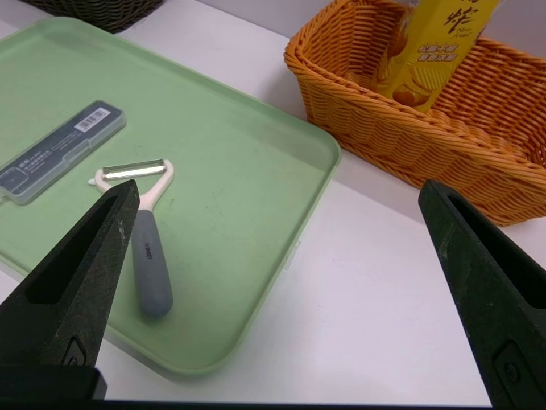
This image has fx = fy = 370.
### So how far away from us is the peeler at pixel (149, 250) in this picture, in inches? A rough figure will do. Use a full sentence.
The distance between the lens and the peeler at pixel (149, 250) is 10 inches.

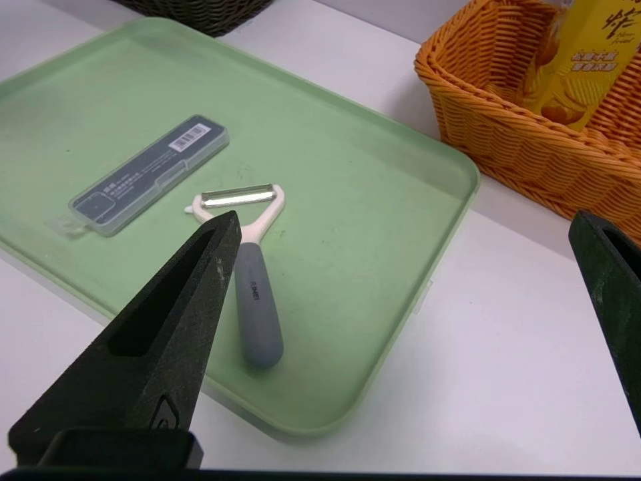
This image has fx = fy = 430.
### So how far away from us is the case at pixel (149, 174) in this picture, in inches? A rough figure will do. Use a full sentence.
The distance between the lens and the case at pixel (149, 174) is 13 inches.

